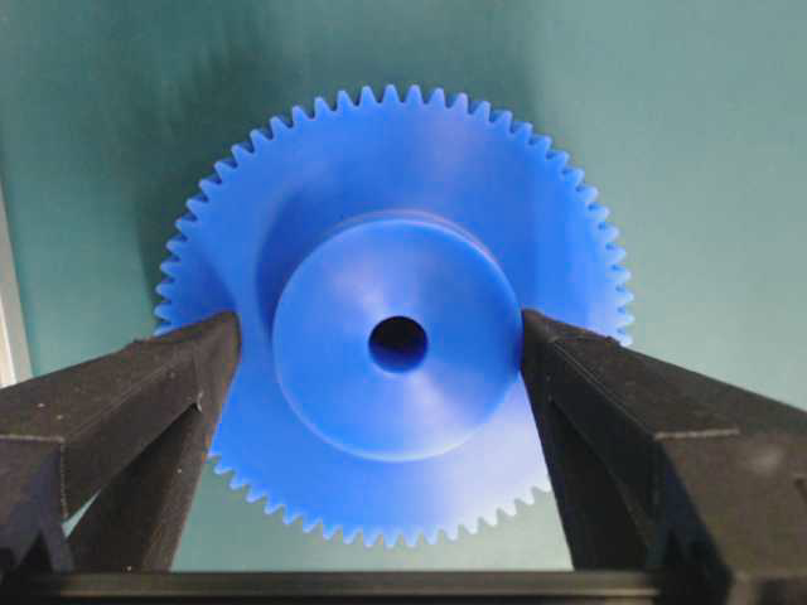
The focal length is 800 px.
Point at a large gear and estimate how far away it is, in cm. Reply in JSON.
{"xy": [376, 236], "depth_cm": 14.4}
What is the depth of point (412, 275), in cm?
14.7
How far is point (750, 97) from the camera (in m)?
0.179
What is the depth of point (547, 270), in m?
0.159
